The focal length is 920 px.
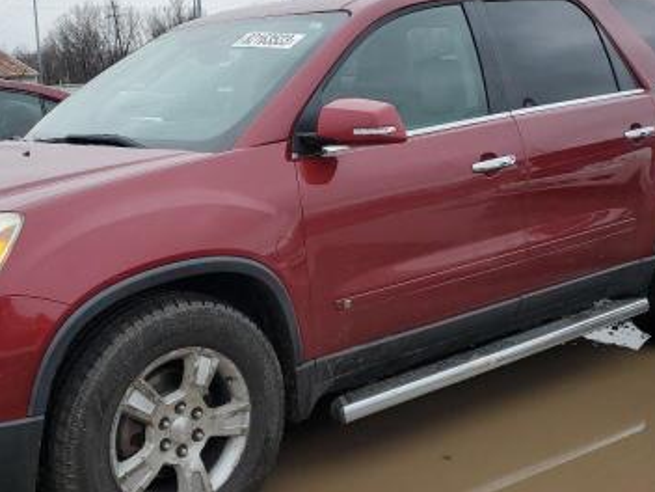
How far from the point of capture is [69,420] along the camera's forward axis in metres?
2.64

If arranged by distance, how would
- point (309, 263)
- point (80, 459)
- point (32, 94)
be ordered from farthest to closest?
1. point (32, 94)
2. point (309, 263)
3. point (80, 459)

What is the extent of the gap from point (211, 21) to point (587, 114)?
1.73 meters

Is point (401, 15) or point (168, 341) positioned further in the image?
point (401, 15)

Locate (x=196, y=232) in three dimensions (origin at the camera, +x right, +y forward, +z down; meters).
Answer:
(-0.41, 2.87, -0.04)

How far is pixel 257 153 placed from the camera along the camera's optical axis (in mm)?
3112

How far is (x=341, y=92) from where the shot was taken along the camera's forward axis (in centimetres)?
342

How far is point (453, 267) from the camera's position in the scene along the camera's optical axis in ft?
11.8

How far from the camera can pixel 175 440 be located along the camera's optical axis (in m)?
2.91

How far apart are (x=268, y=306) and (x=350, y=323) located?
1.12 feet

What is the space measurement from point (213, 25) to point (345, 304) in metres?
1.58

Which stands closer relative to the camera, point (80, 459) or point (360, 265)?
point (80, 459)

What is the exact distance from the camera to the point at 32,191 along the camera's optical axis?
277 cm

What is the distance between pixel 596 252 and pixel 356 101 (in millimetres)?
1657

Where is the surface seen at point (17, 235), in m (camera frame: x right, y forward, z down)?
(-0.88, 2.58, -0.03)

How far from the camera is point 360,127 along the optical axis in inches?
121

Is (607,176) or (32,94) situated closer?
(607,176)

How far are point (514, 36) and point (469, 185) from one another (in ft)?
2.78

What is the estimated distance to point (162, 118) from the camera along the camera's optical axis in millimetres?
3492

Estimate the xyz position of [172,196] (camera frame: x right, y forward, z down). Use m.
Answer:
(-0.49, 2.88, -0.15)

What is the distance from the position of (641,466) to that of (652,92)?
1.85 m

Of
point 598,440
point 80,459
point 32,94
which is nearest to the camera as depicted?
point 80,459

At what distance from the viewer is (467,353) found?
3810mm
